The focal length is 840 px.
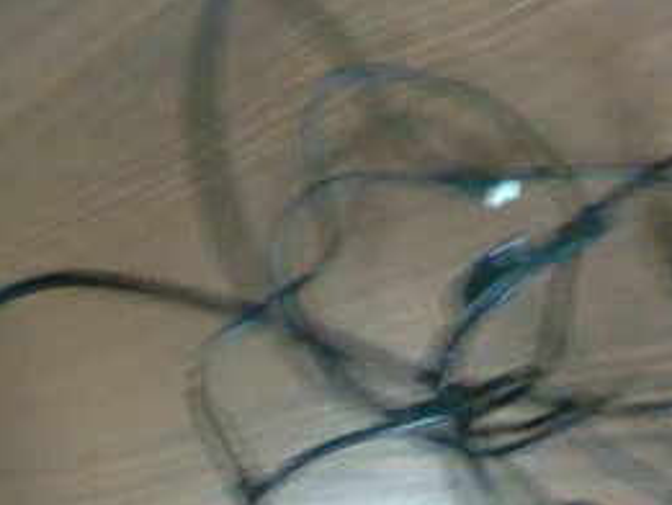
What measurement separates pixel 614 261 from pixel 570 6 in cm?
10.2

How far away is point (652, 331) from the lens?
0.340m

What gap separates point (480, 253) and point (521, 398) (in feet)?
0.211

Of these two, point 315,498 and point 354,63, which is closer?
point 354,63

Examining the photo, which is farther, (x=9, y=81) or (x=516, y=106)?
(x=9, y=81)

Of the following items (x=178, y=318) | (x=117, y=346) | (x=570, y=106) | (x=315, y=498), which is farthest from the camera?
(x=117, y=346)

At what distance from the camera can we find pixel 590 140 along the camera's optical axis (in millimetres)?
342

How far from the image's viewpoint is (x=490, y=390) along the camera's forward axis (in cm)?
38.2

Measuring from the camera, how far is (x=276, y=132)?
0.426m

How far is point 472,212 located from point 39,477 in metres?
0.393

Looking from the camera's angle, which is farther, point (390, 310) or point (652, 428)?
point (390, 310)

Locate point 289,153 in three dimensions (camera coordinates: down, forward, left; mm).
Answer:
(-50, 424, 25)

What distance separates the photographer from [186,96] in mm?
458

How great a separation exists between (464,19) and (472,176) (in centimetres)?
6.7

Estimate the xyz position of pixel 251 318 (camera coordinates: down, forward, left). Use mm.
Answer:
(35, 454, 47)

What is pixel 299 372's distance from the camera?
1.446 ft

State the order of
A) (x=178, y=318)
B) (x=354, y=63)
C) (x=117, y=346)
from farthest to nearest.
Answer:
(x=117, y=346)
(x=178, y=318)
(x=354, y=63)

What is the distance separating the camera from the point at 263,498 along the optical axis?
468 millimetres

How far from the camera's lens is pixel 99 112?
50.1 cm

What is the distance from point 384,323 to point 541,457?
0.297 ft

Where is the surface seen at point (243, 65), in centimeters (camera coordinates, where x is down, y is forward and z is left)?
(-9.8, 43.4, 4.9)

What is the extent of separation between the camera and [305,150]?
41.9 centimetres

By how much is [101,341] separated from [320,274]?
0.600ft
